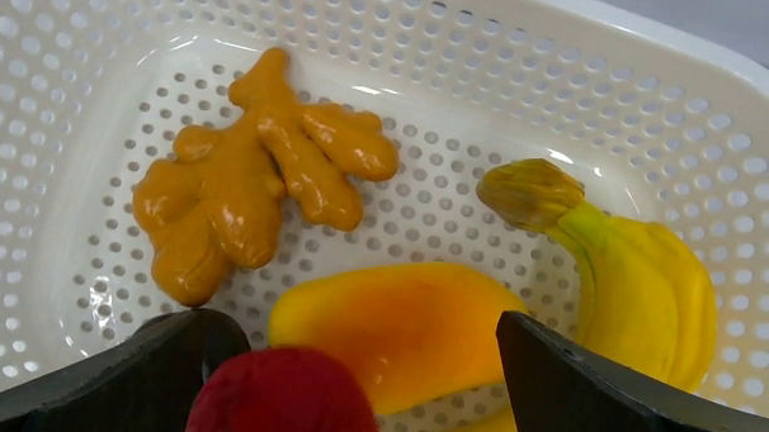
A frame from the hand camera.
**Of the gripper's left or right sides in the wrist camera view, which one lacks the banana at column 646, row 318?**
left

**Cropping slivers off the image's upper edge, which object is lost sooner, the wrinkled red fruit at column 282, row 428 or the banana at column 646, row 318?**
the banana

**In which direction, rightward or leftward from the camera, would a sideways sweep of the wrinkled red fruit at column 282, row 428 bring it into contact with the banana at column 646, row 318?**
rightward

